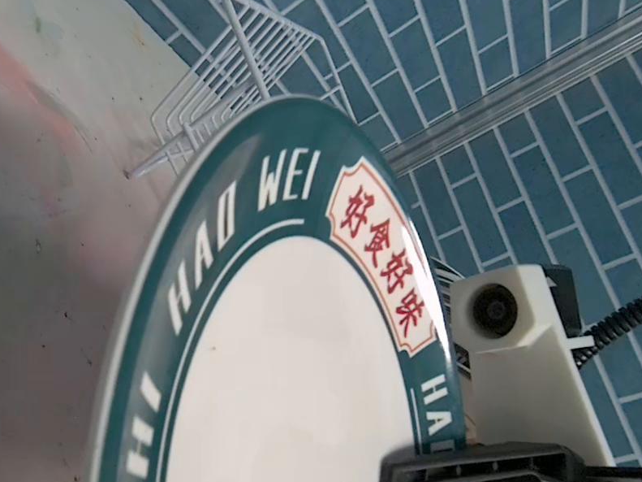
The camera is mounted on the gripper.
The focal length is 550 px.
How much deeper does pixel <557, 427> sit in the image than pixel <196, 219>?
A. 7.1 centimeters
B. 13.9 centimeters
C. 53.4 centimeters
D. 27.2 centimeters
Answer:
B
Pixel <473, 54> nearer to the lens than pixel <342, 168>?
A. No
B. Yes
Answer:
A
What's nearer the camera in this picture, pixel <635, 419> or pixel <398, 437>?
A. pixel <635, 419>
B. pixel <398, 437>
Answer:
B
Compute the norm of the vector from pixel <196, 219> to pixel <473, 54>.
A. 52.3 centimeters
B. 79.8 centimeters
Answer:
B
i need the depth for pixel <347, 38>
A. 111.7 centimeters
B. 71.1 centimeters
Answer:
B
